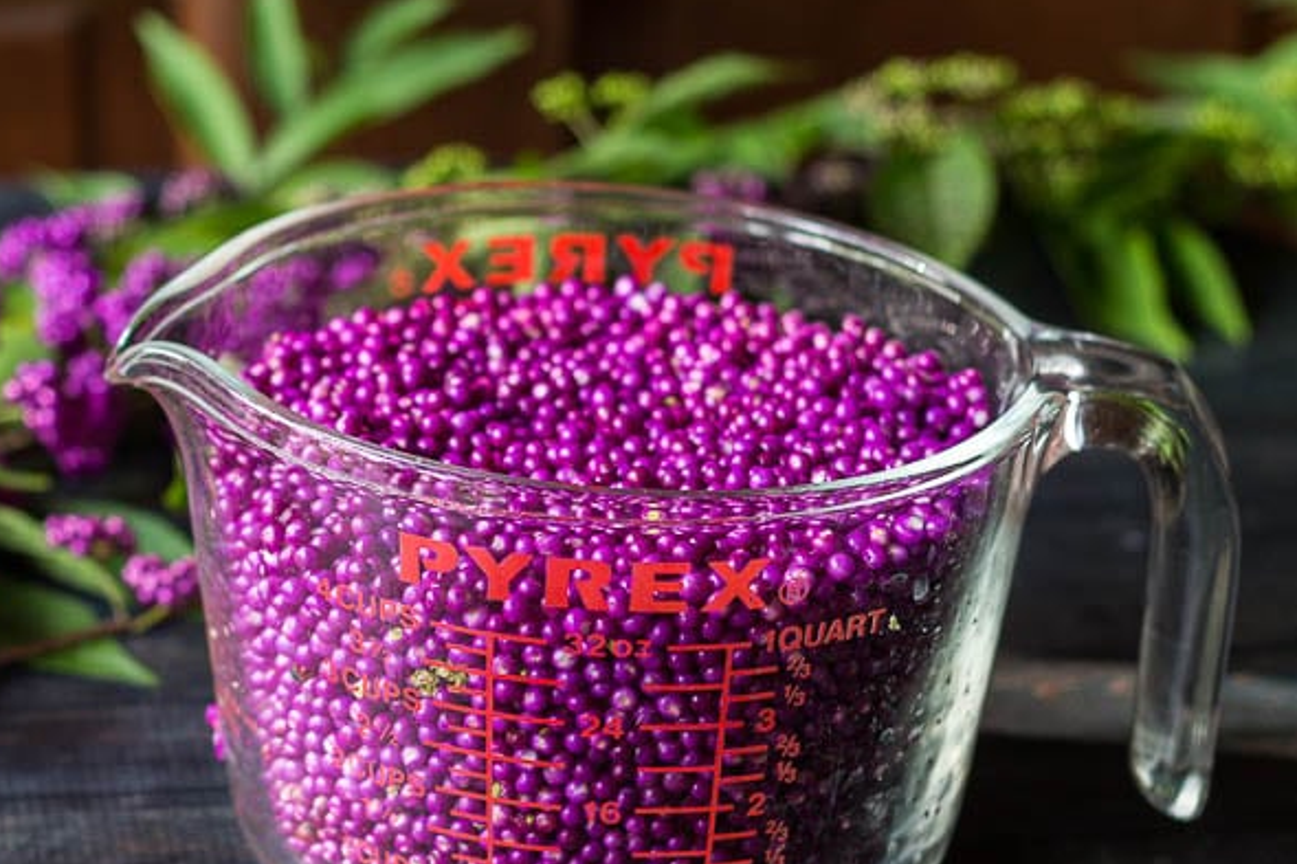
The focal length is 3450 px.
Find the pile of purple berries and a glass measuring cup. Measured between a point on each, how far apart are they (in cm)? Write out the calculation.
Pile of purple berries: at (572, 678), depth ≈ 56.9 cm
Glass measuring cup: at (640, 625), depth ≈ 56.5 cm
Gap across the image ≈ 1.4 cm
Depth gap = 56.9 - 56.5 = 0.4 cm
Distance = √(gap across the image² + depth gap²) = √(1.4² + 0.4²) = 1.5 cm
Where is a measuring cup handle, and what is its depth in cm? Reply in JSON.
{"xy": [1179, 546], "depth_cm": 61.6}
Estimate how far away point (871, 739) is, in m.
0.588
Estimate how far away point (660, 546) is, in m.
0.562
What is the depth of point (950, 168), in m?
0.902
